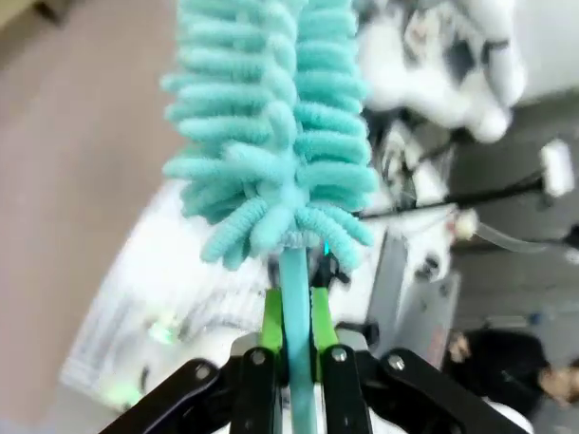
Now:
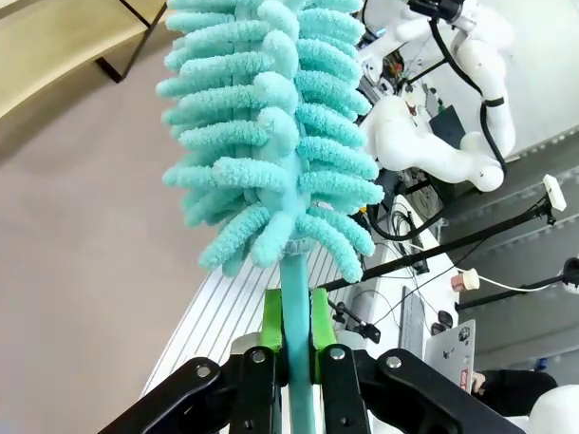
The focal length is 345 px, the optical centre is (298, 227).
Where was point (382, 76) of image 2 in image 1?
[390, 1]
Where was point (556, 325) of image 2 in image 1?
[553, 283]
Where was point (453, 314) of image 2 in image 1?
[440, 262]
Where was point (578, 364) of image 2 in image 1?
[570, 329]
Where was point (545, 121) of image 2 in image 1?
[567, 69]
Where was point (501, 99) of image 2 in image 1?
[506, 41]
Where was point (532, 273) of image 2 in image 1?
[536, 223]
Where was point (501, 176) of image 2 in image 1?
[504, 127]
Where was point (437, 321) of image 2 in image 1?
[420, 268]
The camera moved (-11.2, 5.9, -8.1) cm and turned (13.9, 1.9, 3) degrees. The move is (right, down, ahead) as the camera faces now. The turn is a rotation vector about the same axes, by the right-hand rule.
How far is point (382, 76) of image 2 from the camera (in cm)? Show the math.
In image 1: (390, 1)
Lens distortion: too large to triangulate
Depth ≈ 203.6 cm
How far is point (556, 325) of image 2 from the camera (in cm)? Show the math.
In image 1: (553, 283)
Lens distortion: too large to triangulate
Depth ≈ 208.0 cm
